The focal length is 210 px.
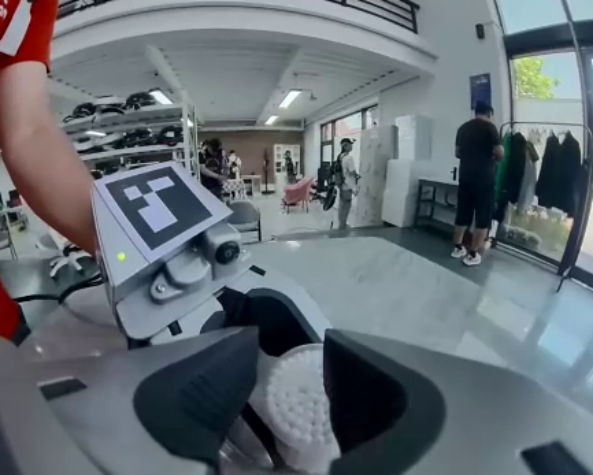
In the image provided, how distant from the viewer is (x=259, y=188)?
179.12 inches

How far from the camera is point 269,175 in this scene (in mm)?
4565

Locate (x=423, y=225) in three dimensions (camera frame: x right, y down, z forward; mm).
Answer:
(1781, -151, 2620)

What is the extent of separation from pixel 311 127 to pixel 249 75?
1.911 meters

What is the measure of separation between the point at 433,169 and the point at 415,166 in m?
0.314

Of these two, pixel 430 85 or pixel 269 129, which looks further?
pixel 269 129

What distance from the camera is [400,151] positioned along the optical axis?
2.614 meters

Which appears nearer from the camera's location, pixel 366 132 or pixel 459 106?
pixel 459 106

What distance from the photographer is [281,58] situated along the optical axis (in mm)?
2279

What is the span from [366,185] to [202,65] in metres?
3.129

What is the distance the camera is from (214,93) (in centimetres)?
344.8

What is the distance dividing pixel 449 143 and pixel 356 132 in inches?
99.49

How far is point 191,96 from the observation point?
11.313 feet

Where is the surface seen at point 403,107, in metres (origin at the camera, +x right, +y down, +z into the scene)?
(1.676, -2.001, 2.641)

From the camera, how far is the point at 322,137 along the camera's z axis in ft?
14.393

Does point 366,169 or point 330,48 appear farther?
point 366,169

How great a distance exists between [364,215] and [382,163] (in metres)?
0.887

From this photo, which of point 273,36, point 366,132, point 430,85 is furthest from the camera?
point 366,132

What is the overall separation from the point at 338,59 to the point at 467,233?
284.0 centimetres

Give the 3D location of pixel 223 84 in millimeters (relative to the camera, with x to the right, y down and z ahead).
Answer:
(-1328, -2769, 3055)

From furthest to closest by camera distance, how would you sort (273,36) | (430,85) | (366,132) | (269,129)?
1. (269,129)
2. (366,132)
3. (430,85)
4. (273,36)

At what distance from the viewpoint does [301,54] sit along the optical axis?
6.348 feet

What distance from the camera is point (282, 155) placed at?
4.460 meters
